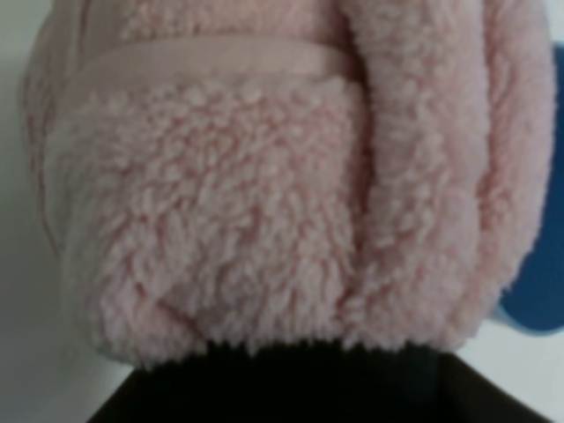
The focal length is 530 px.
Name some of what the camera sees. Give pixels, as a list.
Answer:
- toy (264, 194)

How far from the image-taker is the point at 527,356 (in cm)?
29.6

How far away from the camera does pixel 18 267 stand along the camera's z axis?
0.14 m

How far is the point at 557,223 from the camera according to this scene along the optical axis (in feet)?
0.93

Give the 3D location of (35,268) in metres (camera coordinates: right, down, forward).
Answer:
(-0.064, 0.016, 0.141)

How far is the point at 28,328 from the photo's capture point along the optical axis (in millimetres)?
140

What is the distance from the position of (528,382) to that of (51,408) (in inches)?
10.00

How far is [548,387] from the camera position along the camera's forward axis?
0.31 metres

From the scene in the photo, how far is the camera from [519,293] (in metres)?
0.28

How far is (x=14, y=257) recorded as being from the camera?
0.14 m

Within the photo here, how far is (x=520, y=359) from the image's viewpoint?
11.51 inches

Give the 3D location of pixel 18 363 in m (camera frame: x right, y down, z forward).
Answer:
(-0.067, 0.040, 0.138)
